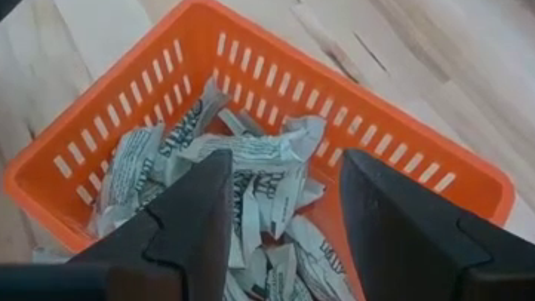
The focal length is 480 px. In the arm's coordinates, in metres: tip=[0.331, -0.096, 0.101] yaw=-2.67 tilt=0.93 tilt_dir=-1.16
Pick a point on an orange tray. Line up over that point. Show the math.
Orange tray: pixel (205, 43)
Going straight down, the gripper lands at: (248, 265)
Offset right in the picture ≈ -0.022 m
Offset up in the picture ≈ 0.094 m
Picture right, in the arm's axes = (cos(yaw), sin(yaw)) = (cos(-2.67), sin(-2.67)) = (-0.891, -0.454)
Picture up, in the arm's axes = (-sin(yaw), cos(yaw)) = (0.454, -0.891)
Move = offset right × picture right + offset up × picture up = -0.022 × (-0.891, -0.454) + 0.094 × (0.454, -0.891) = (0.062, -0.074) m
Goal = tip + move = (0.331, -0.096) + (0.062, -0.074) = (0.393, -0.170) m
Distance to move = √(0.062² + (-0.074)²) = 0.097 m
Lined up before moving (within 0.02 m)? 0.097 ≥ 0.02, so no
